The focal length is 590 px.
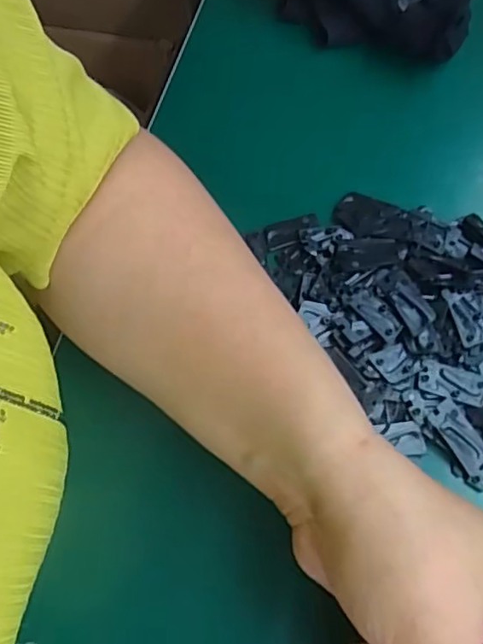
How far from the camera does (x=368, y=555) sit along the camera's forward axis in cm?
20.7

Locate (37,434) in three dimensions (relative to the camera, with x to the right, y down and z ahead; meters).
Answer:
(-0.074, 0.039, 0.219)

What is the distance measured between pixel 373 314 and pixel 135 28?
77.1 centimetres

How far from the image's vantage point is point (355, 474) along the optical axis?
0.22 metres

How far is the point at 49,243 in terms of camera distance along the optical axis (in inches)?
9.99

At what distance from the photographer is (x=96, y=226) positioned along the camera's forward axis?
0.868 ft

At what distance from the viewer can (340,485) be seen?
0.712ft

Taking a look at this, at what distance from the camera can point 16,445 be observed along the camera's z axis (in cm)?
20.8

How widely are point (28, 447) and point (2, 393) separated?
2.3 cm

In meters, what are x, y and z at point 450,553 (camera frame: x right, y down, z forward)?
(0.069, 0.074, 0.204)

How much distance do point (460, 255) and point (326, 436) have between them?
16.8cm

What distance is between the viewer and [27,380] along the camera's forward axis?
217mm

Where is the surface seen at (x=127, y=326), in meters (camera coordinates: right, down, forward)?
(-0.049, 0.000, 0.258)

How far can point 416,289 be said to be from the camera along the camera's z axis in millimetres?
314

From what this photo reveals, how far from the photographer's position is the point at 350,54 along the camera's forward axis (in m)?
0.40

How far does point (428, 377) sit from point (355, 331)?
42 millimetres
